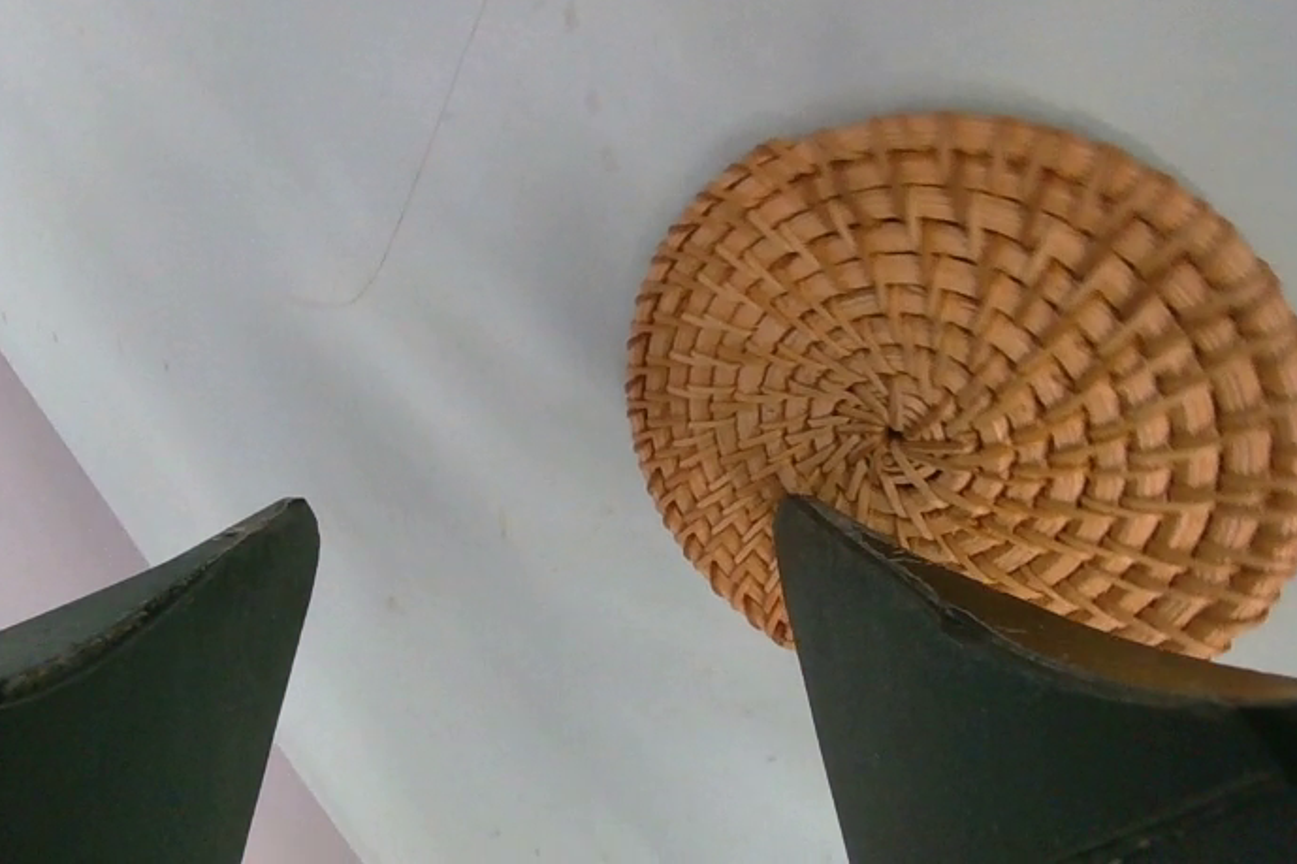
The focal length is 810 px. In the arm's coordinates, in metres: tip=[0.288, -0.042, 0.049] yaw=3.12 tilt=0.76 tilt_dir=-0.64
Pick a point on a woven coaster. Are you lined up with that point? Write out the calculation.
Woven coaster: at (970, 345)
Going straight down, the gripper lands at: (638, 448)
Error right in the image ≈ 0.058 m
Error up in the image ≈ 0.037 m
Image right, in the arm's axes = (cos(yaw), sin(yaw)) = (cos(3.12), sin(3.12)) = (-1.000, 0.022)
Image up, in the arm's axes = (-sin(yaw), cos(yaw)) = (-0.022, -1.000)
Move = error right × image right + error up × image up = 0.058 × (-1.000, 0.022) + 0.037 × (-0.022, -1.000) = (-0.059, -0.036) m
New position = tip + move = (0.288, -0.042) + (-0.059, -0.036) = (0.229, -0.078) m
Distance to move = √((-0.059)² + (-0.036)²) = 0.069 m
Lined up (within 0.02 m)? 0.069 ≥ 0.02, so no
